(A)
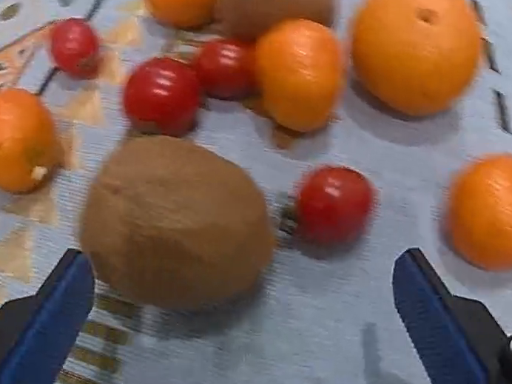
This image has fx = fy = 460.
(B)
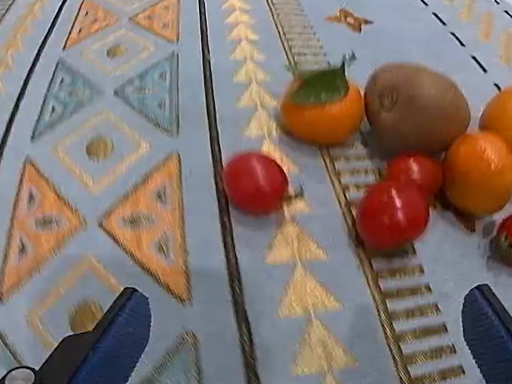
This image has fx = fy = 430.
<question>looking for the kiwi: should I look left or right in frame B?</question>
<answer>Right.</answer>
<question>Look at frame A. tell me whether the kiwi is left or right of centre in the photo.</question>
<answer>Left.</answer>
